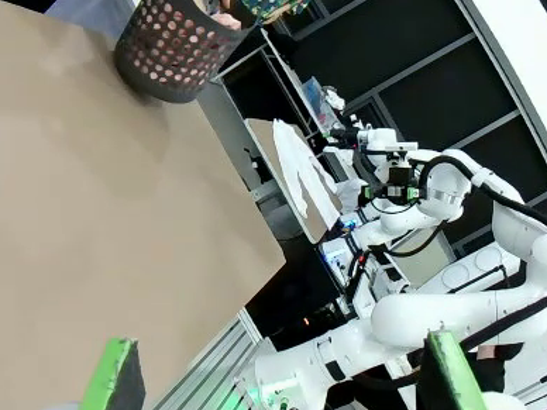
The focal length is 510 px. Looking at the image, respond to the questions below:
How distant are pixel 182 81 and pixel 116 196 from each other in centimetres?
29.4

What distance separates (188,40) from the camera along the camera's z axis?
831mm

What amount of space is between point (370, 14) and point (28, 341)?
4.814 meters

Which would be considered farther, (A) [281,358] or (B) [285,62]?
(B) [285,62]

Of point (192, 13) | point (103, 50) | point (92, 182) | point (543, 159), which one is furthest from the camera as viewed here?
point (543, 159)

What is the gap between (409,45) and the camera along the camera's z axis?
4.627 meters

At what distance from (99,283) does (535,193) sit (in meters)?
4.876

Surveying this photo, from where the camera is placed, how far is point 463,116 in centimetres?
462.1

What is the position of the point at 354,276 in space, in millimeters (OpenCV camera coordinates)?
(361, 321, 2245)

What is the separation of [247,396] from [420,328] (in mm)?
380

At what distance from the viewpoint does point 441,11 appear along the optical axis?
449.1 cm

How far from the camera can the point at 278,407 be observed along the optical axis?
102.1cm

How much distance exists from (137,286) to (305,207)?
1.599 metres

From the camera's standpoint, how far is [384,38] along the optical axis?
4673mm

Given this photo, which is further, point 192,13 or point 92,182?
point 192,13

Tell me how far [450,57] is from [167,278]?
452.1 centimetres

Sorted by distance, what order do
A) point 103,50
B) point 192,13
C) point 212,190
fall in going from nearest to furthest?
point 192,13 → point 103,50 → point 212,190

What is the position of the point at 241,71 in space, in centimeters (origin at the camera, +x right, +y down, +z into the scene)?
(-31.0, -129.6, 483.2)

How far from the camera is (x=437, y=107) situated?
4.668 m

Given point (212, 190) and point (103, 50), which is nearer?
point (103, 50)

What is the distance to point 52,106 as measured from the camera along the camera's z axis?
2.159 ft

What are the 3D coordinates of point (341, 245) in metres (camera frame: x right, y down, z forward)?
(0.299, 0.179, 2.220)

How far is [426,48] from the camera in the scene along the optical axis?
15.061 feet
